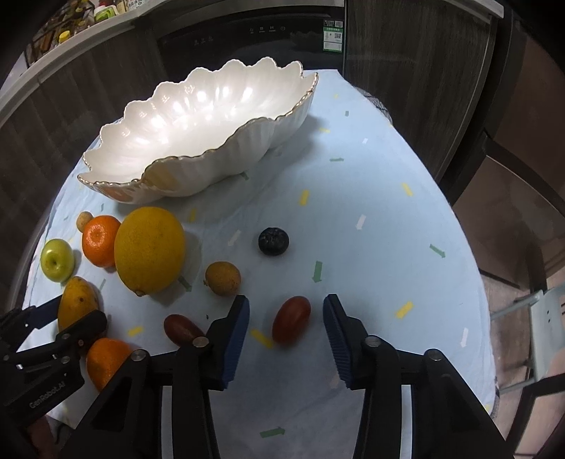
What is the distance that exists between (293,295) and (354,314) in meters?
0.04

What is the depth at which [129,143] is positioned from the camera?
0.22 m

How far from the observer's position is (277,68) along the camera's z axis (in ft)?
0.73

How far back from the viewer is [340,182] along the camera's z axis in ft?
0.59

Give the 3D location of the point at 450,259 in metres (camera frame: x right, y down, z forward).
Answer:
(0.128, 0.013, 0.133)

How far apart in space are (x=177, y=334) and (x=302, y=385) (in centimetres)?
8.0

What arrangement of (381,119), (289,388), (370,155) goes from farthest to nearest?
(381,119) → (370,155) → (289,388)

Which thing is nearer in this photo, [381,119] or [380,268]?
[380,268]

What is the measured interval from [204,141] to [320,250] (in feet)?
0.63

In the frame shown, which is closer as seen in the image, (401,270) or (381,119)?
(401,270)

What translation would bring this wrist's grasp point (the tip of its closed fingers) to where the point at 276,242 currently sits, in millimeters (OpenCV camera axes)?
(-7, -37, 15)

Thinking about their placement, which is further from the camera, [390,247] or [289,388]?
[390,247]

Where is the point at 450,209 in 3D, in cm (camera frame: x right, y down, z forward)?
(14.8, -3.0, 15.3)

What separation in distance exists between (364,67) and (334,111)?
0.27 metres

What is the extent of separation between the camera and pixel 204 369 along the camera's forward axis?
0.06m

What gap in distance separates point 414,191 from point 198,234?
19.0 cm

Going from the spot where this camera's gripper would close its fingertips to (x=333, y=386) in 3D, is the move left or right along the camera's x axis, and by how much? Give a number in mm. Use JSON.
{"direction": "right", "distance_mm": 27}

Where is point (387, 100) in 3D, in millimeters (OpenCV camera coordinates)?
(245, -344, 401)

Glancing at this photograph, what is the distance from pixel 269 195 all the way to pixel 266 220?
25 mm

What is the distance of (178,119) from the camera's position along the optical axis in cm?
26.0

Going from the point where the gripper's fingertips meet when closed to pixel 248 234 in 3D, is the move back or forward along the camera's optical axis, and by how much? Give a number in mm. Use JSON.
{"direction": "forward", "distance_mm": 32}

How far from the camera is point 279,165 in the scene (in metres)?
0.20

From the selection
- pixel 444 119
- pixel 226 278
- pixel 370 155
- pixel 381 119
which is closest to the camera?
pixel 226 278

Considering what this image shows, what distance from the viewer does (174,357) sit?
62 millimetres

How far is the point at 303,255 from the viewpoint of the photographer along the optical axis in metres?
0.15

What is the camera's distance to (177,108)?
25.7 centimetres

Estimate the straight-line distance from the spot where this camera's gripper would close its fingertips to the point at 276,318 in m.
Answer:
0.01
